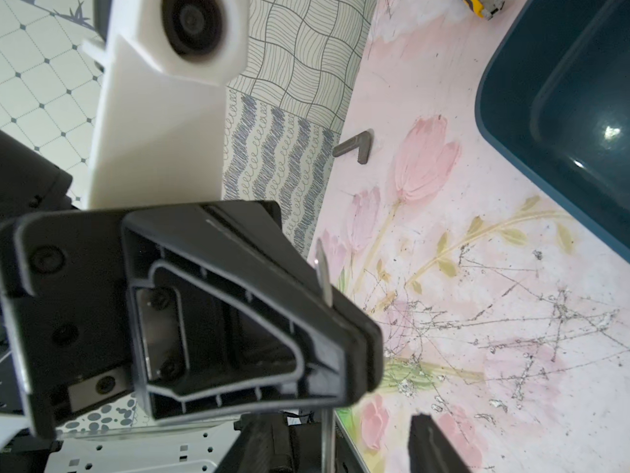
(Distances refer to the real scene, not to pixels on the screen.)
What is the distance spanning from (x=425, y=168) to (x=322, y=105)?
1.044 ft

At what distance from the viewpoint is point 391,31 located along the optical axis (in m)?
0.531

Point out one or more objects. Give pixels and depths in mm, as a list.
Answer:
- storage box [493,131]: 263 mm

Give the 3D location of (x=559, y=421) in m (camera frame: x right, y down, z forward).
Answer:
(0.188, 0.132, 0.234)

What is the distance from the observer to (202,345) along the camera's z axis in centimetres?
10.7

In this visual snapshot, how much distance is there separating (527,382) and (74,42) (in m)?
0.684

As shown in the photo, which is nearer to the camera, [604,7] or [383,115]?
[604,7]

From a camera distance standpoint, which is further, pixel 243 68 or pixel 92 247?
pixel 243 68

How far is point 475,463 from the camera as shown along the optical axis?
11.28 inches

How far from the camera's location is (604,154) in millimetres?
235

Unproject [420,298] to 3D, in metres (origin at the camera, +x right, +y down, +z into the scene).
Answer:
(0.128, 0.069, 0.382)

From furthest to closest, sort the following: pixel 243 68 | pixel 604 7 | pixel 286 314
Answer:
pixel 604 7, pixel 243 68, pixel 286 314

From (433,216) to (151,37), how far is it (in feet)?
1.131

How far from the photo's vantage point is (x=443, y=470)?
6.9 centimetres

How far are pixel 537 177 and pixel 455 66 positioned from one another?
23.5 cm

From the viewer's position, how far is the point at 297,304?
0.078 meters

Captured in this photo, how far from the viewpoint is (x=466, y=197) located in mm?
347

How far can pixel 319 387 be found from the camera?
0.249 ft
